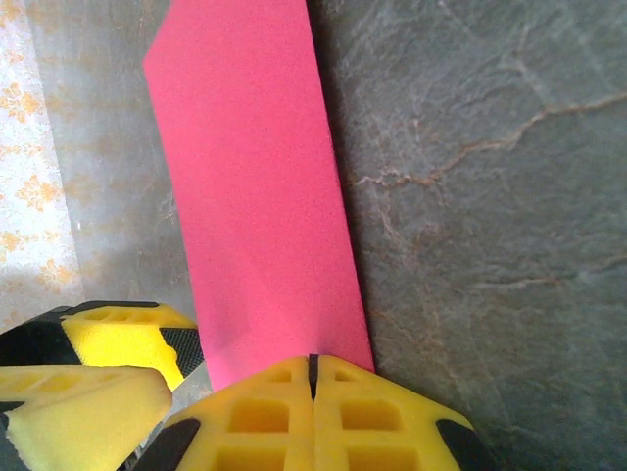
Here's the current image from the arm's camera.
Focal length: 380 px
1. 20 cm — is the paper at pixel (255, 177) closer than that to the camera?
Yes.
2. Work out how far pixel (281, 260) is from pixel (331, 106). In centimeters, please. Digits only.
4.1
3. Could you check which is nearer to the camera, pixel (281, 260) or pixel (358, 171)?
pixel (358, 171)
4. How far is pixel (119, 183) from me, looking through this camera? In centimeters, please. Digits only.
25.6
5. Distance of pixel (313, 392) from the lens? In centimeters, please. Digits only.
7.5
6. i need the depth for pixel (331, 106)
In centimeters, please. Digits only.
7.9
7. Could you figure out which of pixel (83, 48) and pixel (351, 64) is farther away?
pixel (83, 48)
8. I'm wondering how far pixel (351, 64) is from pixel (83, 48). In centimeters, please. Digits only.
28.2
